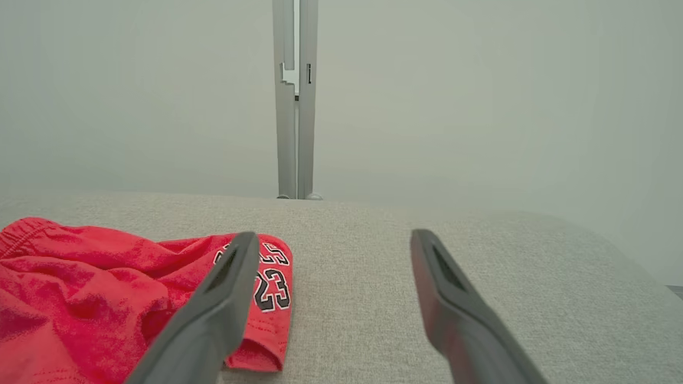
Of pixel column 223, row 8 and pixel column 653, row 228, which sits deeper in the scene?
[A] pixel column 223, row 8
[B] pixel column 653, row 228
[B]
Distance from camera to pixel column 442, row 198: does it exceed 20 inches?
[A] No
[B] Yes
[B]
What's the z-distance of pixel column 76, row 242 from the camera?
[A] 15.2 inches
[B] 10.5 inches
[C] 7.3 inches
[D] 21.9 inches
[B]
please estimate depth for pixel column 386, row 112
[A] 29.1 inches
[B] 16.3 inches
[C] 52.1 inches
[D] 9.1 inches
[A]
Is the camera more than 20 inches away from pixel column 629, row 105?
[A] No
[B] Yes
[B]
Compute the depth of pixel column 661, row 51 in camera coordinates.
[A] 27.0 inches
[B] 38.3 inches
[A]
